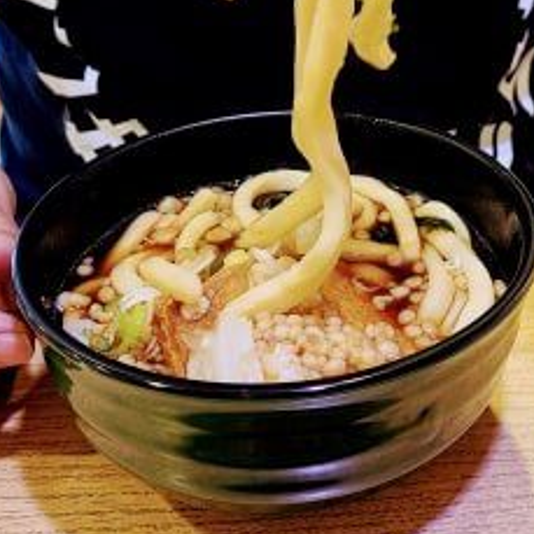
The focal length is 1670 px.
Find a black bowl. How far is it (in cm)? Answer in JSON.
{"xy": [276, 416], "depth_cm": 43.8}
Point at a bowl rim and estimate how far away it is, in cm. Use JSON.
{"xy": [311, 385], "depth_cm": 43.6}
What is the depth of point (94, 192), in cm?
53.7
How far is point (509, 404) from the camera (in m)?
0.538
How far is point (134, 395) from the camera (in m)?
0.443
